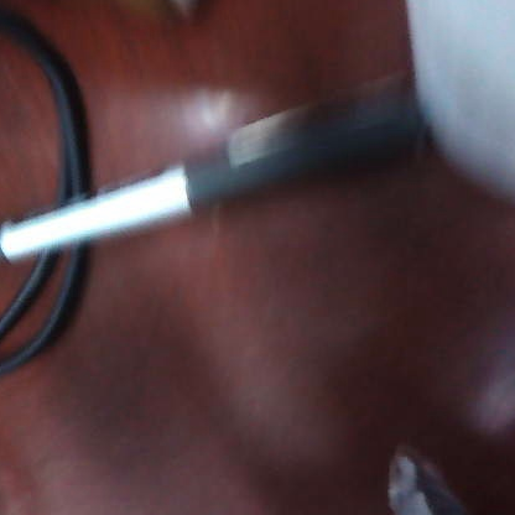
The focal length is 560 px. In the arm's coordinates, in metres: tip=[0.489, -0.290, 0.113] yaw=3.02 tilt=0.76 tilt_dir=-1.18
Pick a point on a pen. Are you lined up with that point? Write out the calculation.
Pen: pixel (193, 192)
Going straight down, the gripper lands at: (279, 432)
Gap right in the picture ≈ -0.020 m
Gap up in the picture ≈ 0.060 m
Picture right, in the arm's axes = (cos(yaw), sin(yaw)) = (cos(3.02), sin(3.02)) = (-0.993, 0.121)
Picture up, in the arm's axes = (-sin(yaw), cos(yaw)) = (-0.121, -0.993)
Move = gap right × picture right + gap up × picture up = -0.020 × (-0.993, 0.121) + 0.060 × (-0.121, -0.993) = (0.013, -0.062) m
New position = tip + move = (0.489, -0.290) + (0.013, -0.062) = (0.502, -0.352) m
Distance to move = √(0.013² + (-0.062)²) = 0.063 m
Lined up (within 0.02 m)? 0.063 ≥ 0.02, so no
